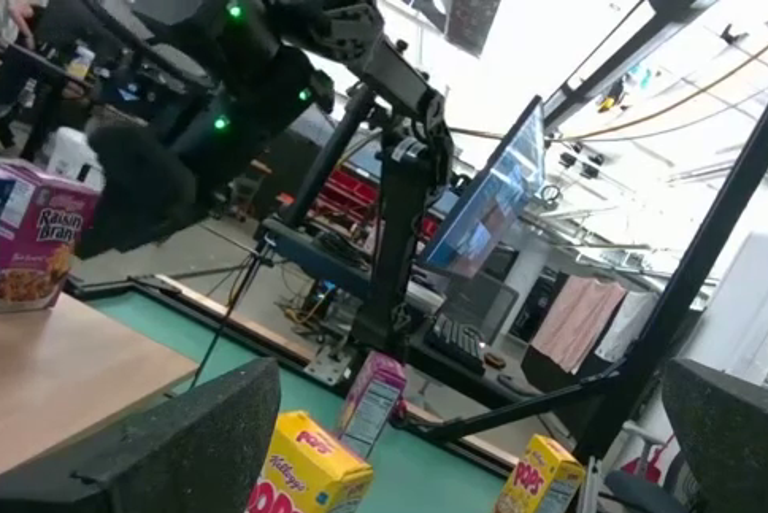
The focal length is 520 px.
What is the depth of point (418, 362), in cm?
111.7
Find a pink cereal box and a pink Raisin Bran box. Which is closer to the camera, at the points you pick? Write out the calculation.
Pink cereal box: pixel (372, 397), depth ≈ 58.6 cm
Pink Raisin Bran box: pixel (23, 269), depth ≈ 43.7 cm
Comparison: 43.7 < 58.6
Answer: pink Raisin Bran box
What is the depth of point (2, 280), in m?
0.424
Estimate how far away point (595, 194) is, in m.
4.509
